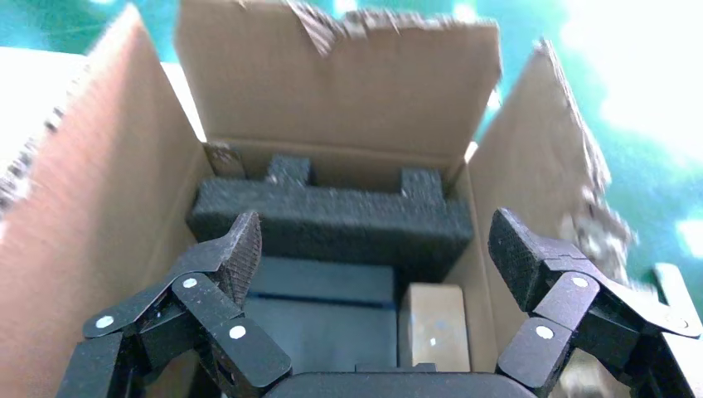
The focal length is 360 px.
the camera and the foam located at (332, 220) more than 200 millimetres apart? yep
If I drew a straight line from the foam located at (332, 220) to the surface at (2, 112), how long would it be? The real-world distance between the foam located at (332, 220) and the surface at (2, 112) is approximately 423 millimetres.
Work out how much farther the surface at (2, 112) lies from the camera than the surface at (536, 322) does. The camera's distance to the surface at (2, 112) is greater than its distance to the surface at (536, 322) by 338 millimetres.
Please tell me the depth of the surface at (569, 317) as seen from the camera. The camera sees the surface at (569, 317) at a depth of 85 millimetres.
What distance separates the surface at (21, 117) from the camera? The range from the camera to the surface at (21, 117) is 417 millimetres.
